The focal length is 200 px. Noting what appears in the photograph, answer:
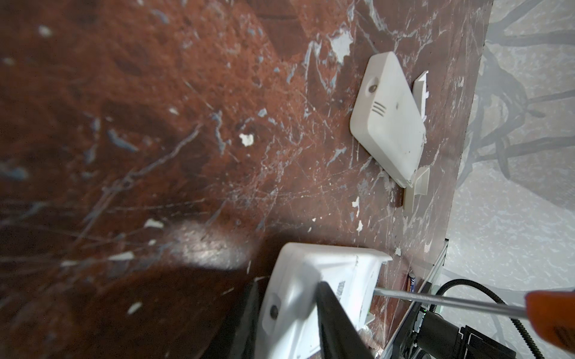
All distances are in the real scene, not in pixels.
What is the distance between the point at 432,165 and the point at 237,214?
0.332 meters

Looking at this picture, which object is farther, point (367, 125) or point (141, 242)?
point (367, 125)

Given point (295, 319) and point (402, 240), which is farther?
point (402, 240)

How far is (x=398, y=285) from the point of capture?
0.287 meters

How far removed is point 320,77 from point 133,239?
10.2 cm

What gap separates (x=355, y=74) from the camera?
0.412 feet

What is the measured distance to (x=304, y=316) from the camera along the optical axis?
0.290 ft

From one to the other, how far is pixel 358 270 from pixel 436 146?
11.04 inches

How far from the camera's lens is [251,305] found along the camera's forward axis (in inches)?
3.21

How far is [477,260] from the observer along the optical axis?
553mm

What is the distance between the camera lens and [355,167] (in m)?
0.146

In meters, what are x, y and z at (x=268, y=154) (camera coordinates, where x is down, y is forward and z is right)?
(-0.010, 0.089, -0.008)

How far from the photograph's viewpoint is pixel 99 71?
50mm

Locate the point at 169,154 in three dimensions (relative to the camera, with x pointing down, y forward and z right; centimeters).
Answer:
(-0.7, 6.3, -3.7)

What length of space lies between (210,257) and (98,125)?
0.053 meters

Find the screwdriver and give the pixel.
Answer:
(435,300)

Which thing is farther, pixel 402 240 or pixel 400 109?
pixel 402 240

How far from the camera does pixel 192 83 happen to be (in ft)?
0.211
